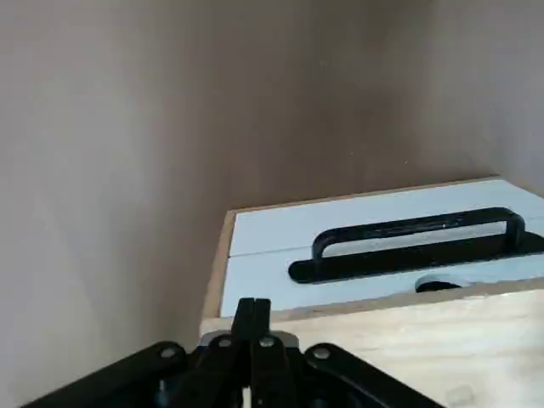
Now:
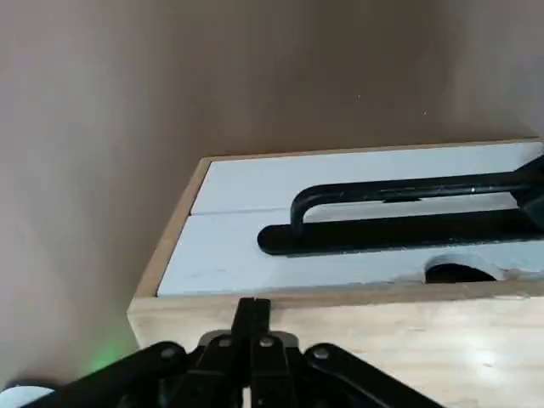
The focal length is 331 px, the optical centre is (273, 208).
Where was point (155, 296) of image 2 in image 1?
[218, 317]
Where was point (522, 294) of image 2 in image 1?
[484, 294]
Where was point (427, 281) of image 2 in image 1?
[417, 292]
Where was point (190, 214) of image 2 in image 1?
[229, 256]
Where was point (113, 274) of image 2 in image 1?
[149, 317]
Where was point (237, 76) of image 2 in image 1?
[254, 146]
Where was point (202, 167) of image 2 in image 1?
[230, 218]
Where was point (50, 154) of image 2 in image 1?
[102, 216]
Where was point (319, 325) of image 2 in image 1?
[340, 330]
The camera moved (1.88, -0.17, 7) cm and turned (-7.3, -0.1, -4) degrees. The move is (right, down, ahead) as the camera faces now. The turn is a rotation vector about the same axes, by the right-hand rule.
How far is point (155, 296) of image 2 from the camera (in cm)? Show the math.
In image 1: (218, 317)
Lens distortion: small
Without the rotation = (218, 317) rotated by (7.3, 0.1, 4) degrees = (215, 268)
Shift in x = 215 - 155 = 60 px
Pixels from centre = 215 - 273 = -58 px
Depth = (focal length × move right - pixels from centre × move ahead) / shift = (331 × 1.88 - (-58) × 7) / 60 = (622.28 - (-406)) / 60 = 1028.28 / 60 = 17.1 cm
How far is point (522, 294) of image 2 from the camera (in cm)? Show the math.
In image 1: (484, 294)
Lens distortion: small
Without the rotation = (484, 294) rotated by (7.3, 0.1, 4) degrees = (474, 264)
Shift in x = 474 - 522 = -48 px
Pixels from centre = 474 - 273 = 201 px
Depth = (focal length × move right - pixels from centre × move ahead) / shift = (331 × 1.88 - 201 × 7) / (-48) = (622.28 - 1407) / (-48) = -784.72 / (-48) = 16.3 cm
